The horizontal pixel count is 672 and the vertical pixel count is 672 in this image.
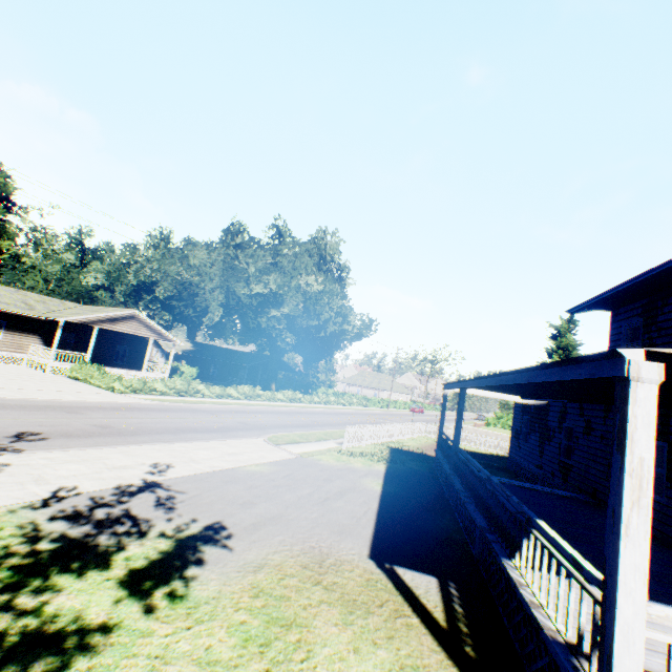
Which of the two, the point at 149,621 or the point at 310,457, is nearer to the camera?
the point at 149,621

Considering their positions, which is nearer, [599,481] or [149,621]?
[149,621]

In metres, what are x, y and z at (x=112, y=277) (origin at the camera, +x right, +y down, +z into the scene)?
(-36.81, -9.61, 55.44)

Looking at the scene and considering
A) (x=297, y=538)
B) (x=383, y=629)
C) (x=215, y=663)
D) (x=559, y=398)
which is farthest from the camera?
(x=559, y=398)

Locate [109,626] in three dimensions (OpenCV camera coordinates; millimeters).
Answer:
(-2894, 3713, 4297)

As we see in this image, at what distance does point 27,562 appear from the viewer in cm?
519

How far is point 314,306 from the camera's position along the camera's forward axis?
37969mm

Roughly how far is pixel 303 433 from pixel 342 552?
44.5ft

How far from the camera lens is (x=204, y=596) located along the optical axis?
5.13 meters

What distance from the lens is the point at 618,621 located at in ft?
10.2

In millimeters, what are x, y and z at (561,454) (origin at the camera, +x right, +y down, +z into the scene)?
(9913, 5199, 14789)

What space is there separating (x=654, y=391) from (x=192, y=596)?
21.5 ft

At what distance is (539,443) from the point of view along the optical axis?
1717cm

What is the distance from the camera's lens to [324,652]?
4492 mm

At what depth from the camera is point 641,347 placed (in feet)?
35.3

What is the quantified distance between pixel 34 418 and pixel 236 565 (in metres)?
12.6

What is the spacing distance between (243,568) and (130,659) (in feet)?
7.46

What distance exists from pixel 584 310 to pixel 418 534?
10875mm

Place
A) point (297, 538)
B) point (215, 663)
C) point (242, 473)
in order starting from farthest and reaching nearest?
point (242, 473)
point (297, 538)
point (215, 663)

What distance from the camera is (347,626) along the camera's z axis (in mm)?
5047

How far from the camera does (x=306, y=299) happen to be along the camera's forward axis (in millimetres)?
39625

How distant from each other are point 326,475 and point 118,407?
509 inches

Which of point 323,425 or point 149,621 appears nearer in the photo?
point 149,621
